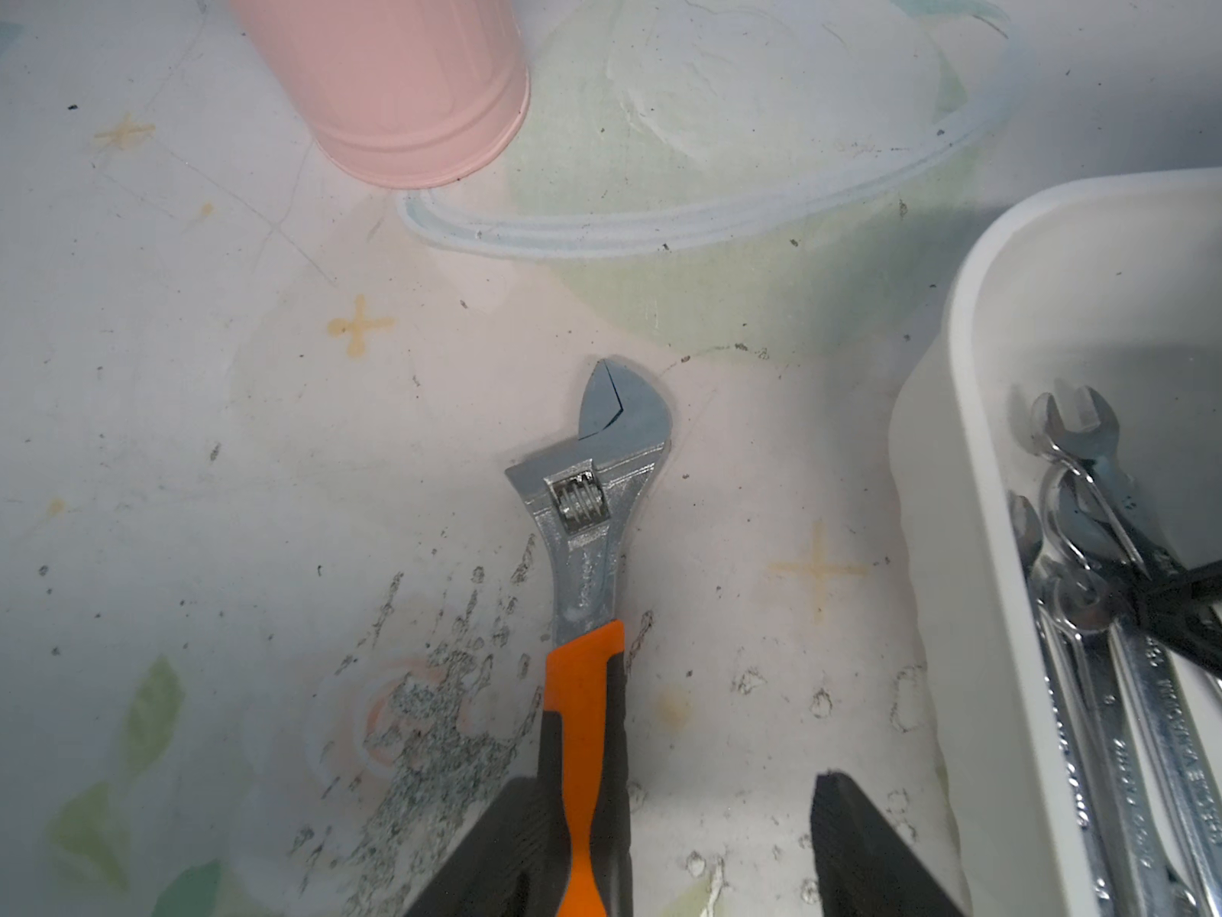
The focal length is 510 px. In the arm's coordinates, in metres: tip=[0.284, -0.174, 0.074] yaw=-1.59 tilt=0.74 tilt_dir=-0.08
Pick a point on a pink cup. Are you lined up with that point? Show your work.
Pink cup: pixel (405, 81)
Going straight down, the gripper lands at: (666, 726)
Error right in the picture ≈ -0.088 m
Error up in the picture ≈ 0.193 m
Picture right, in the arm's axes = (cos(yaw), sin(yaw)) = (cos(-1.59), sin(-1.59)) = (-0.019, -1.000)
Picture up, in the arm's axes = (-sin(yaw), cos(yaw)) = (1.000, -0.019)
Move = error right * picture right + error up * picture up = -0.088 * (-0.019, -1.000) + 0.193 * (1.000, -0.019) = (0.195, 0.084) m
Goal = tip + move = (0.284, -0.174) + (0.195, 0.084) = (0.479, -0.090) m
Length of the move = sqrt(0.195^2 + 0.084^2) = 0.212 m
Lined up (within 0.02 m)? 0.212 >= 0.02, so no
